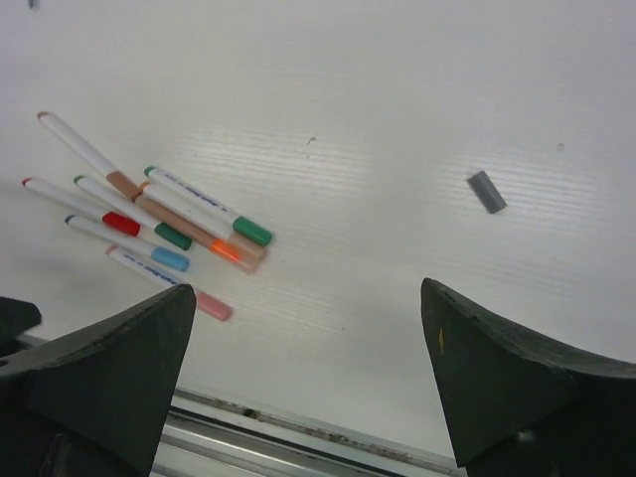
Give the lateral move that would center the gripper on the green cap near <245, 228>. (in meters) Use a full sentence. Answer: For the fingers to line up with the green cap near <245, 228>, the hand should shift 0.052 m to the left.
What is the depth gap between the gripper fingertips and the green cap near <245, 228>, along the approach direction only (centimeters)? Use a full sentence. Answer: Depth-wise, along the approach, the green cap near <245, 228> lies in front of the fingers by 12.6 cm.
